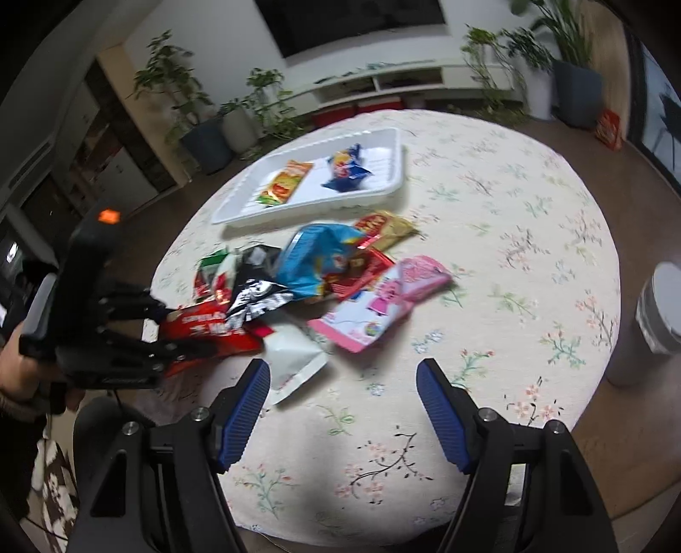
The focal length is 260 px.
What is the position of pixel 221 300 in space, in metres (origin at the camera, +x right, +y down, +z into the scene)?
(-0.105, 0.005, 0.212)

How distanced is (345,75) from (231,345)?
2151 millimetres

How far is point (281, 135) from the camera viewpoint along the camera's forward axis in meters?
1.843

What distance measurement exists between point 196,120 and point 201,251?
96.93 inches

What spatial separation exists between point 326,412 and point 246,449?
69 millimetres

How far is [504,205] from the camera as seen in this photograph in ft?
0.746

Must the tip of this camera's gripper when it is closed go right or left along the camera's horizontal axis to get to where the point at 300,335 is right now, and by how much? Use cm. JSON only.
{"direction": "left", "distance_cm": 3.2}

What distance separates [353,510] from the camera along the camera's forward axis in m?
0.121

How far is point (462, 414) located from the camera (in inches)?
2.91

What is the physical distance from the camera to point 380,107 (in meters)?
1.632

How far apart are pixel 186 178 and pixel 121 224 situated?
186.1 cm

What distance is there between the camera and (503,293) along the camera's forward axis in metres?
0.178

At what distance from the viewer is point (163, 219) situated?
6.823 ft

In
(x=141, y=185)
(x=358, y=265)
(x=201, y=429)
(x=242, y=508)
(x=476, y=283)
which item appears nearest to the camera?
(x=201, y=429)

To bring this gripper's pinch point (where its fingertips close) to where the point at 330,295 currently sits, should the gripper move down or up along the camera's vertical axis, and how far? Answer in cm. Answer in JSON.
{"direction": "up", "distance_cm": 3.7}

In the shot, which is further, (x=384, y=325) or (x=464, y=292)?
(x=464, y=292)

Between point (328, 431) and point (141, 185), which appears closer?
point (328, 431)

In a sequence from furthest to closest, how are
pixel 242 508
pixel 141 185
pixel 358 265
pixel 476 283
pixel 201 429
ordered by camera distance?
pixel 141 185 → pixel 358 265 → pixel 476 283 → pixel 242 508 → pixel 201 429

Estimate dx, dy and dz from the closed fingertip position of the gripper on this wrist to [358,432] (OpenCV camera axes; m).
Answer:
(0.010, 0.054, 0.026)

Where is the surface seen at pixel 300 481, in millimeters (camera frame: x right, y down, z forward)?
(-27, 123, 139)

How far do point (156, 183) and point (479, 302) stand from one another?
366.6 cm

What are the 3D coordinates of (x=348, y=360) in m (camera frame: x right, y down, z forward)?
(0.005, 0.048, 0.190)

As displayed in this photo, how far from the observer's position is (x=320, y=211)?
0.293 metres

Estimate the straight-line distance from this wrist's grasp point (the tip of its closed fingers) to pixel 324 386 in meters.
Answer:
0.063

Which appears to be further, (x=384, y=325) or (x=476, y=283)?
(x=476, y=283)

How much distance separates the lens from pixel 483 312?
176 millimetres

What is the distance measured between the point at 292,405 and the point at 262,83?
2.280 meters
